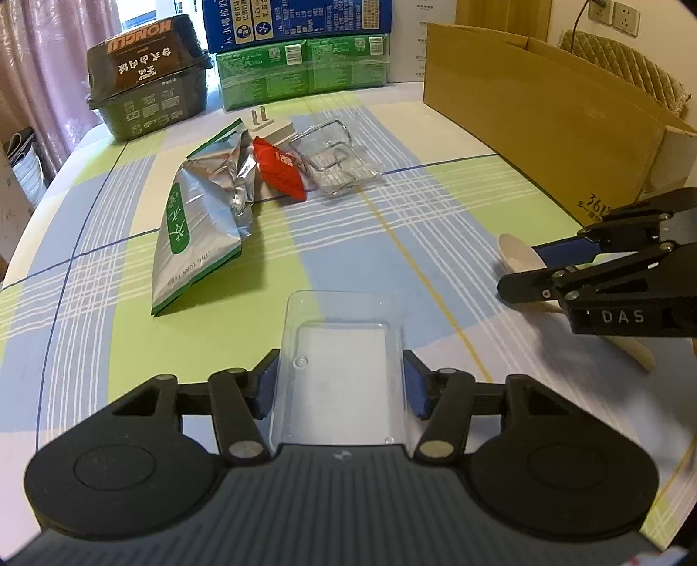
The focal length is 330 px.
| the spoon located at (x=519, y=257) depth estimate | 19.3 cm |
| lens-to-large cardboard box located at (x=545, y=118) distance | 23.5 cm |
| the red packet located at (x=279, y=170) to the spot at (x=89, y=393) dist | 22.4 cm |
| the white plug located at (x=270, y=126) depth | 30.9 cm |
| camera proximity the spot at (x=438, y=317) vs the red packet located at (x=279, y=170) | The spot at (x=438, y=317) |
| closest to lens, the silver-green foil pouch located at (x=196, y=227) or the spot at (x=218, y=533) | The spot at (x=218, y=533) |
